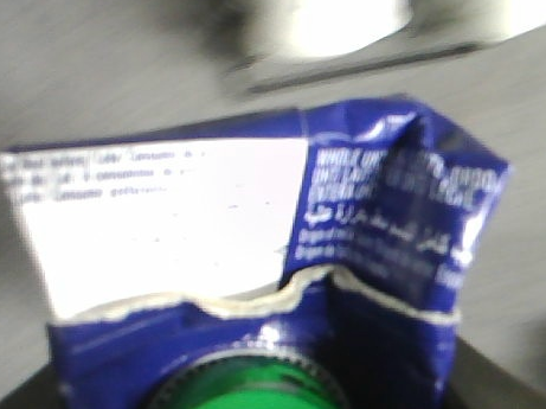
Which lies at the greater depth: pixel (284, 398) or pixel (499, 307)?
pixel (499, 307)
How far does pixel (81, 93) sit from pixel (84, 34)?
approximately 5.7 centimetres
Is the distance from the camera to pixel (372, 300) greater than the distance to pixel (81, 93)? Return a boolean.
false
